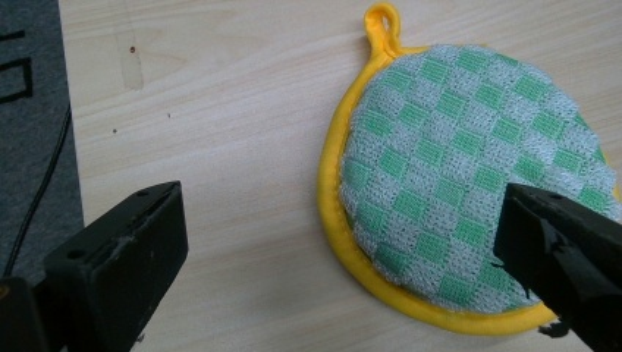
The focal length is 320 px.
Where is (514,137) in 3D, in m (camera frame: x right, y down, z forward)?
(0.081, -0.016, 0.127)

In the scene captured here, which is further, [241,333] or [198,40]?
[198,40]

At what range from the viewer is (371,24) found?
0.160 m

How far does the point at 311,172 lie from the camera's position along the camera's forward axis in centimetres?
15.4

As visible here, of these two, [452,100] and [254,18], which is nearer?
[452,100]

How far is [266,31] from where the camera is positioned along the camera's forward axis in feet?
0.560

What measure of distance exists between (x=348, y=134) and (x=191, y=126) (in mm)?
80

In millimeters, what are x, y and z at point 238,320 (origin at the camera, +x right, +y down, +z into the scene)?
(-32, 63, 139)

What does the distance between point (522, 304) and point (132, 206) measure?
0.134 m

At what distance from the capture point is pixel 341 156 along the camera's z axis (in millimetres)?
135

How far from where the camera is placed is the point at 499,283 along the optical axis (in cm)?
11.6

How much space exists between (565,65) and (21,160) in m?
0.927

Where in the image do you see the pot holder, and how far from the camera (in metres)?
(456, 167), 0.124 metres

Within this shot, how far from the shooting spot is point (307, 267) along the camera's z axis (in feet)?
0.474

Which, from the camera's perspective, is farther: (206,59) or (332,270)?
(206,59)

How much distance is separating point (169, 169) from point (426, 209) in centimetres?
11.8

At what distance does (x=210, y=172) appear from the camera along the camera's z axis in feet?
0.505

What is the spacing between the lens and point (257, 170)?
0.154 meters
